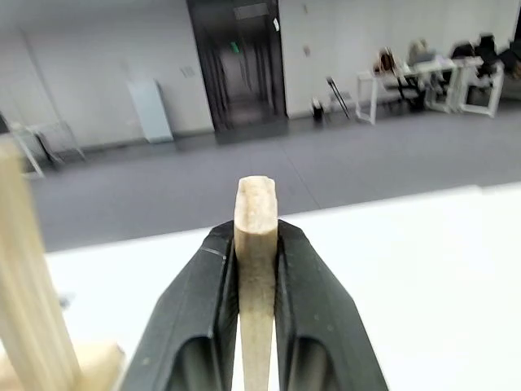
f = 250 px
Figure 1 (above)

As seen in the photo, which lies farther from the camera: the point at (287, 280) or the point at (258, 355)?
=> point at (258, 355)
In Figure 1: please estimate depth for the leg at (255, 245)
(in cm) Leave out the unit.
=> 7.4
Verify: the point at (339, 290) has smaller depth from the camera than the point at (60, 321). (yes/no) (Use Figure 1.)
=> yes
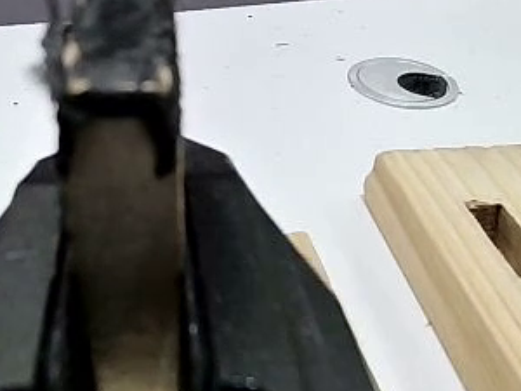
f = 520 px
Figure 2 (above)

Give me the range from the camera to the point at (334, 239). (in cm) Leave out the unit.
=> 22.5
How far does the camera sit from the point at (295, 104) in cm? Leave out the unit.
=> 30.3
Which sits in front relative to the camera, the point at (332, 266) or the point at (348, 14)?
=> point at (332, 266)
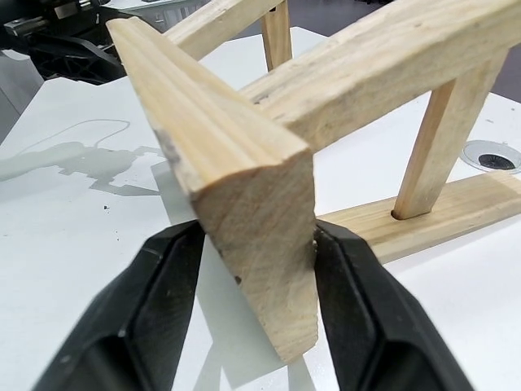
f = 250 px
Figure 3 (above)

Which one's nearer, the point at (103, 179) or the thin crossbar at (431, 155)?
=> thin crossbar at (431, 155)
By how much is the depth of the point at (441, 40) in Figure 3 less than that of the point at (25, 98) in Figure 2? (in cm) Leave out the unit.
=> 20.0
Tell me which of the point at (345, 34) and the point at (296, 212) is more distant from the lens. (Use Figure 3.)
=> point at (345, 34)
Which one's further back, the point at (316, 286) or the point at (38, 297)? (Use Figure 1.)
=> point at (38, 297)
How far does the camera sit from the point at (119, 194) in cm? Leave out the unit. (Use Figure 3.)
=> 26.8
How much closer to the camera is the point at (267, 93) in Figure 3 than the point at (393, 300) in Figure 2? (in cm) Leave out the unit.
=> 11.9
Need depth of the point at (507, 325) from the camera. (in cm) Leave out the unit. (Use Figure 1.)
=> 22.7
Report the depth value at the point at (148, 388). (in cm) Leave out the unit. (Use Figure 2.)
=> 7.4
